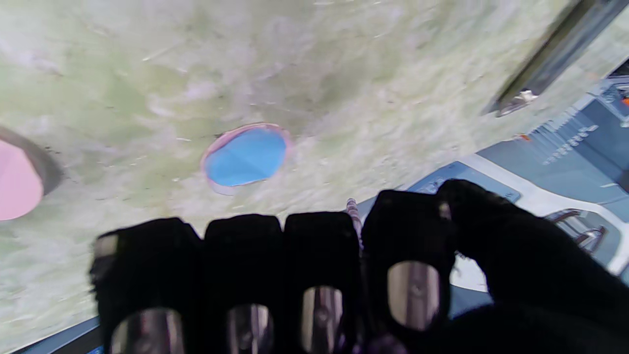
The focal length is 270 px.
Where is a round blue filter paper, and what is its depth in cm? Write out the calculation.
Location: (247, 160)
Endpoints: (204, 168), (286, 146)
Size in the image = sqrt((286 - 204)**2 + (168 - 146)**2) = 85 px
True size ~ 7.9 cm
Depth = focal length * true size / size in the image = 270 * 7.9 / 85 = 25.1 cm
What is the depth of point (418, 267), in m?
0.07
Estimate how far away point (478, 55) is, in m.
0.31
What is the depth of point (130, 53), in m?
0.14
